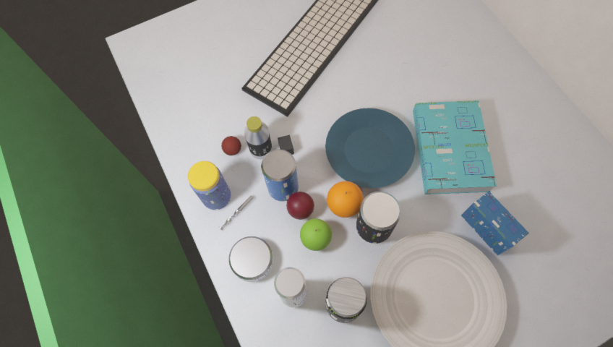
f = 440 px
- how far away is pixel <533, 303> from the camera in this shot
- 843 mm
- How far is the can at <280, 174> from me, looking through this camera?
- 826 mm
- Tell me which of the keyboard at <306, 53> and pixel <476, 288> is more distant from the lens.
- The keyboard at <306, 53>
